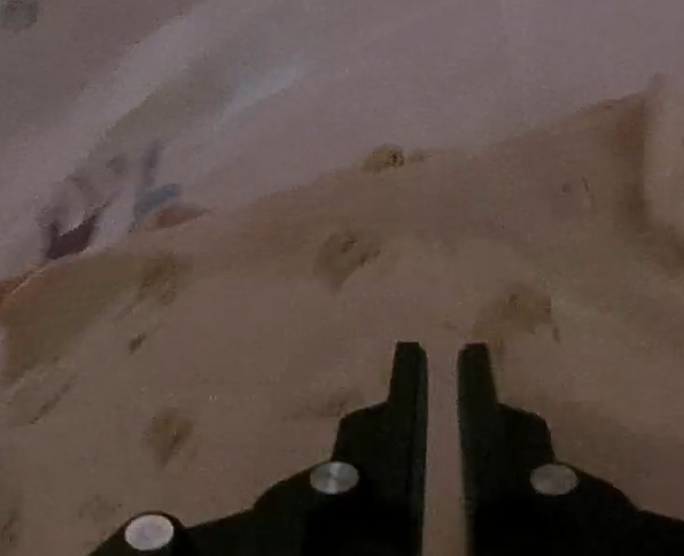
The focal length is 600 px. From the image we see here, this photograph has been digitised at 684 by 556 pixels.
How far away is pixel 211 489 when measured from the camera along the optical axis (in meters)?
0.178

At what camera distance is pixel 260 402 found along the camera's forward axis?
18.4cm

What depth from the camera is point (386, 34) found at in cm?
25.1

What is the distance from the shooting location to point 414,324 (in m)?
0.167

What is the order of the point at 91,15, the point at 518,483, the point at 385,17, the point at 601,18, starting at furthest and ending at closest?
the point at 91,15 > the point at 385,17 > the point at 601,18 > the point at 518,483

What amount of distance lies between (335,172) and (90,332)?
0.138 metres

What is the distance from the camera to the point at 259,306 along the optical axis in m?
0.206

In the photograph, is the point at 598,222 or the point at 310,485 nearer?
the point at 310,485

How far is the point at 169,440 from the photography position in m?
0.197

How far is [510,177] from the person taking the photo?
173mm

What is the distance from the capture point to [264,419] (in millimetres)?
180

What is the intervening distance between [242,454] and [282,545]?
110 millimetres

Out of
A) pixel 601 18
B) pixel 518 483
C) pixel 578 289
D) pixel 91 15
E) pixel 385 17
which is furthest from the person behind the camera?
pixel 91 15

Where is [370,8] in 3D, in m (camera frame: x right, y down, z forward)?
(0.011, -0.127, 0.264)

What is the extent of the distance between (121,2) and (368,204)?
1.279 ft

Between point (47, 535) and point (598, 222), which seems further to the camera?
point (47, 535)

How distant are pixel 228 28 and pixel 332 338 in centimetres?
23.6

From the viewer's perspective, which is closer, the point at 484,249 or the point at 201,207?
the point at 484,249

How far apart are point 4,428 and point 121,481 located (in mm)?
109

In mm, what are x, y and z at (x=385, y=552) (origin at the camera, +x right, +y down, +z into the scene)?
(5, 37, 74)

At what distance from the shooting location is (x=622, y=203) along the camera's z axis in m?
0.145

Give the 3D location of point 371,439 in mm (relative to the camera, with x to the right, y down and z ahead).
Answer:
(4, 26, 95)
